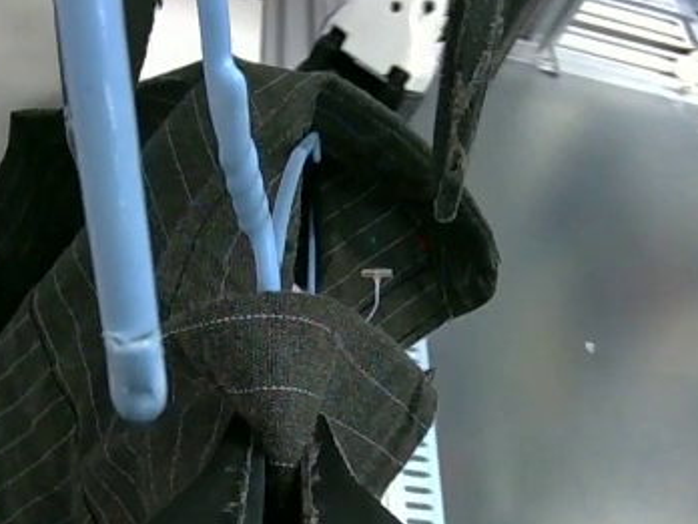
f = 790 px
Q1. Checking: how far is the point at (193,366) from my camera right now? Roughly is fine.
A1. 13 centimetres

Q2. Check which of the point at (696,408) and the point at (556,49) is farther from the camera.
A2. The point at (556,49)

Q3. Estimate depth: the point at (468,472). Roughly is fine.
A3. 52 centimetres

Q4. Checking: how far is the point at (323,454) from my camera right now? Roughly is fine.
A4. 12 centimetres

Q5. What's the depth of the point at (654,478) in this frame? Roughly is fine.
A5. 57 centimetres

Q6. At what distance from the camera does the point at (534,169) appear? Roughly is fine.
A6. 74 centimetres

